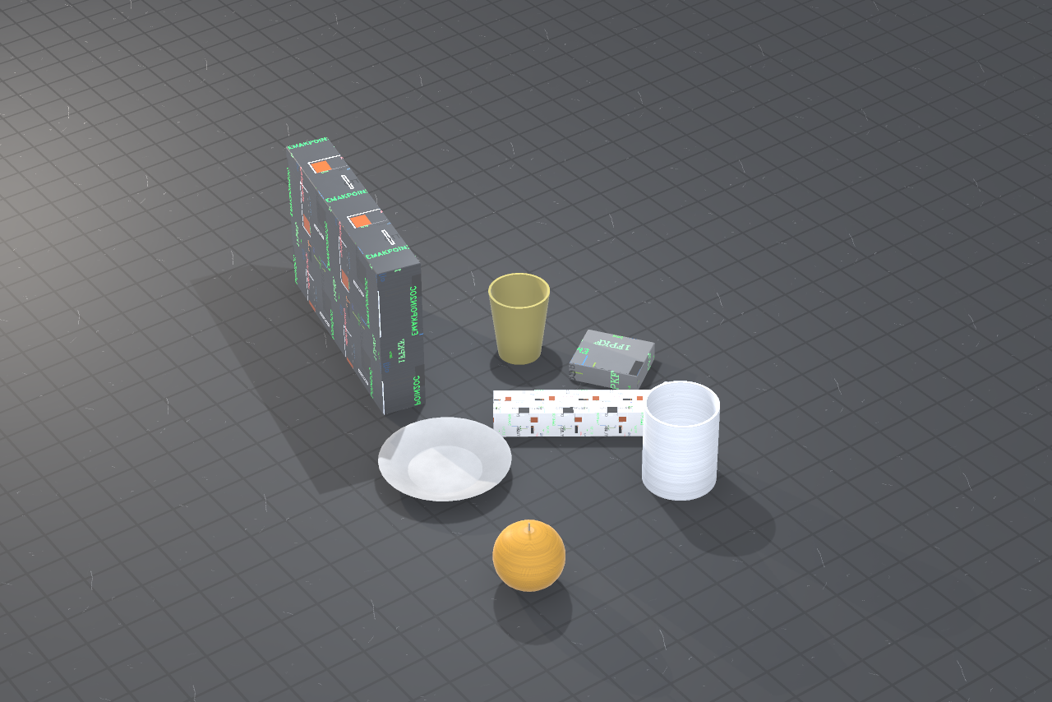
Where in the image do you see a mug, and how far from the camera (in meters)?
(680, 440), 2.954 meters

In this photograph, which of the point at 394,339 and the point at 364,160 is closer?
the point at 394,339

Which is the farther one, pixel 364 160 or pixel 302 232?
pixel 364 160

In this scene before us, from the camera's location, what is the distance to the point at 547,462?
306.5 centimetres

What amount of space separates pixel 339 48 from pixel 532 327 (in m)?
0.837

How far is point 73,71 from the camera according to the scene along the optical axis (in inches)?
149.51

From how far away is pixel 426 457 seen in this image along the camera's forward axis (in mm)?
3067

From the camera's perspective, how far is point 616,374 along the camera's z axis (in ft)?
10.382

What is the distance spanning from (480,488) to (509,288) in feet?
1.060

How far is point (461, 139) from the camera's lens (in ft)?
11.954

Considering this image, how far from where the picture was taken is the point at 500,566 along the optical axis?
2852 millimetres

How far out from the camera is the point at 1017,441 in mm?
3092

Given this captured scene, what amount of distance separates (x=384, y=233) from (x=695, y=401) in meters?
0.421

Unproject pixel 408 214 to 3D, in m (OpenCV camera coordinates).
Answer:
(-0.158, -0.183, 3.490)

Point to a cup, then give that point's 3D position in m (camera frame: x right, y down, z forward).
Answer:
(519,316), at (-0.009, -0.043, 3.163)

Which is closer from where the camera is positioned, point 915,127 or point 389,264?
point 389,264

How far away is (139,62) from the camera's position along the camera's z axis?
382.0 cm

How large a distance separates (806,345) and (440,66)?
840mm

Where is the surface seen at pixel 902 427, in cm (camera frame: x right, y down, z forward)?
(45.4, 9.2, 311.6)
